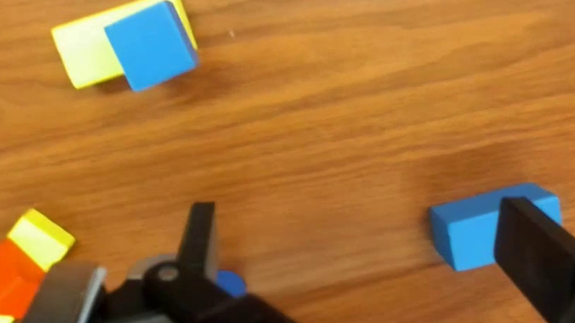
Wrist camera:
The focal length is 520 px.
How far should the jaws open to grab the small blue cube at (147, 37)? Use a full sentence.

The physical width of the small blue cube at (147, 37) comes out to 1.2 inches.

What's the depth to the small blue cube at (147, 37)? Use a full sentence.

Relative to the camera, the small blue cube at (147, 37) sits at a depth of 8.4 inches.

